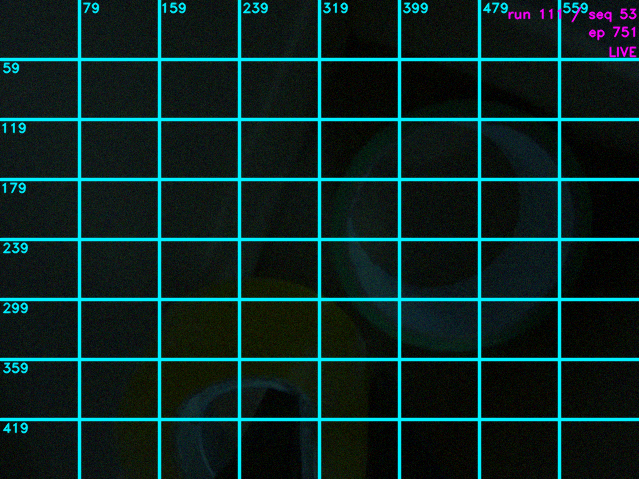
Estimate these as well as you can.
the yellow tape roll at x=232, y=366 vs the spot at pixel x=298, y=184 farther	The spot at pixel x=298, y=184
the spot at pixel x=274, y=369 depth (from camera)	3in
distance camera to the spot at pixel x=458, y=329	7in
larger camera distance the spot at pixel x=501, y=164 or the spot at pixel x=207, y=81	The spot at pixel x=501, y=164
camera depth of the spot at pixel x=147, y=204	4in
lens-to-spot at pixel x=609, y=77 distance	3in
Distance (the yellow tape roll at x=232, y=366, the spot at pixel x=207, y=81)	2in
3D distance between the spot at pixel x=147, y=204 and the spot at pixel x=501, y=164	6in
